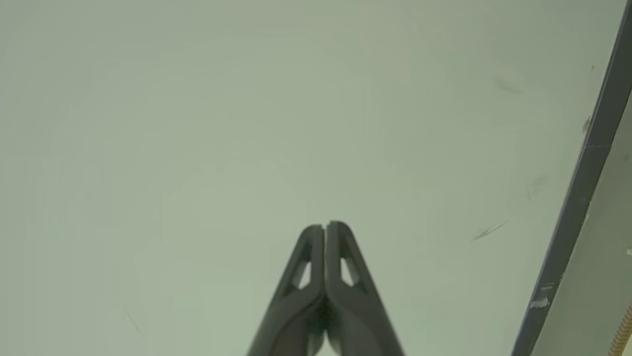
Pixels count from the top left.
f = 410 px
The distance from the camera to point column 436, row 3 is 49.9 cm.
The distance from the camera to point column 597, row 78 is 57.2 cm.
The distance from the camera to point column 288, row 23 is 47.6 cm.
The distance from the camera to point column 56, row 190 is 48.0 cm.
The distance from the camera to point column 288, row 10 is 47.1 cm.
